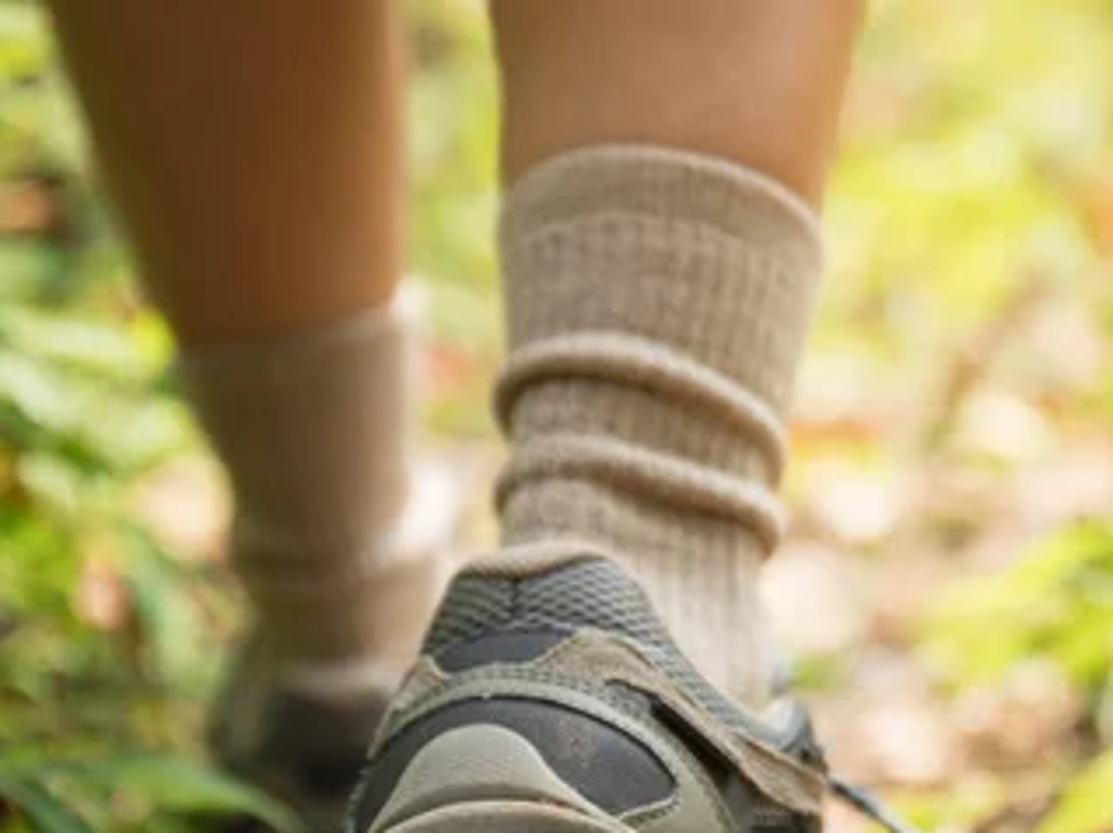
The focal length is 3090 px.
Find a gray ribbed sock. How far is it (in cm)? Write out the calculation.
Location: (656, 379)
Edges: (628, 148), (705, 673)
Size in the image = sqrt((705 - 628)^2 + (673 - 148)^2) = 531 px
Physical size: about 11.4 cm
Depth = focal length * physical size / size in the image = 3090 * 11.4 / 531 = 66.3 cm
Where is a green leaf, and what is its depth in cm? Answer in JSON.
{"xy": [47, 827], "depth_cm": 74.3}
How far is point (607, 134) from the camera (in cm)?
65.8
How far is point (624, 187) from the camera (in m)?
0.658
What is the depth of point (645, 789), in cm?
60.2
